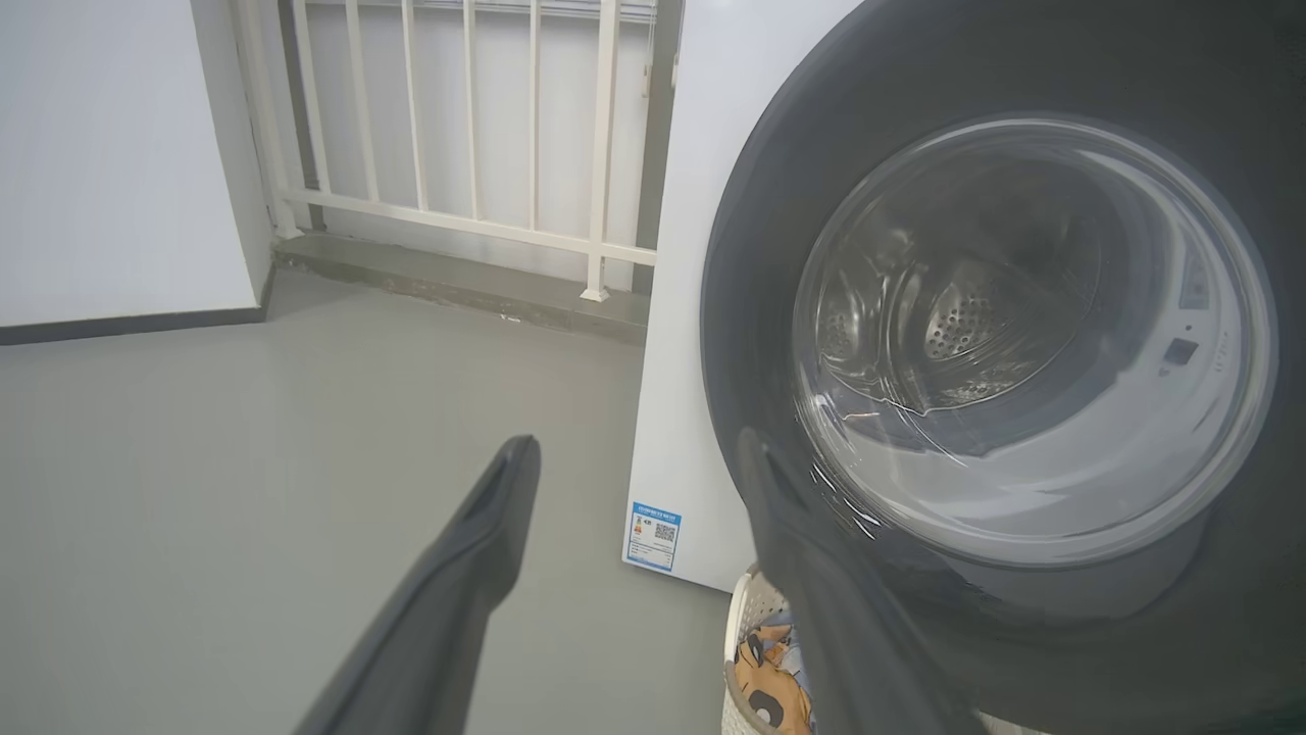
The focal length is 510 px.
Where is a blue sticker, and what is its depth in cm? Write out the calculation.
Pixel: (654, 536)
Endpoints: (628, 533), (677, 542)
Size in the image = sqrt((677 - 628)**2 + (542 - 533)**2) = 50 px
Physical size ~ 6.5 cm
Depth = focal length * physical size / size in the image = 510 * 6.5 / 50 = 66.3 cm
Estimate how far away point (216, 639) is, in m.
0.556
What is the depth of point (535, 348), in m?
1.316
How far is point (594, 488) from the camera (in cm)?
85.9
